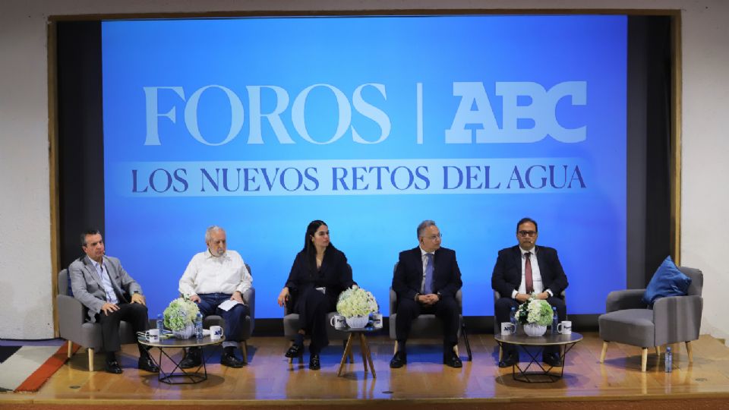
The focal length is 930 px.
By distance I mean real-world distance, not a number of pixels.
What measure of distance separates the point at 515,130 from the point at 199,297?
300cm

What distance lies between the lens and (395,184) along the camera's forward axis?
26.2ft

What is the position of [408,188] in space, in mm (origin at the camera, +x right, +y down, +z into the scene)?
(381, -140, 7973)

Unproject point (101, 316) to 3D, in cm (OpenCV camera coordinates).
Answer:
(-191, 81, 674)

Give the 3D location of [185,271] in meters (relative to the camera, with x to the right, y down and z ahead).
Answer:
(-1.40, 0.52, 7.29)

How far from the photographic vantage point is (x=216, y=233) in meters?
7.24

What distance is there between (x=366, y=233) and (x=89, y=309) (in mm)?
2416

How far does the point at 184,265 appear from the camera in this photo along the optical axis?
26.4 ft

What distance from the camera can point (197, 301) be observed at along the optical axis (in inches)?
279

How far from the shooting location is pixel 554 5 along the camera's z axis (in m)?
7.80

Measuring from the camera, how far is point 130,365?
698 centimetres

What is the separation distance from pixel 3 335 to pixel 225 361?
2.28 metres

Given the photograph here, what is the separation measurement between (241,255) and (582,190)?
2.99 metres

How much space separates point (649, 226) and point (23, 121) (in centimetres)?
542

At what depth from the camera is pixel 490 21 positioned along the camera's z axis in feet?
26.0

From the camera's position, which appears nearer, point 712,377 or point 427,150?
point 712,377

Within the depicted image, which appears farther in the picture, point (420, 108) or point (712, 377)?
point (420, 108)

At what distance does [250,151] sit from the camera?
314 inches

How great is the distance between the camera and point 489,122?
313 inches

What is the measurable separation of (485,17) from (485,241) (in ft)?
6.29
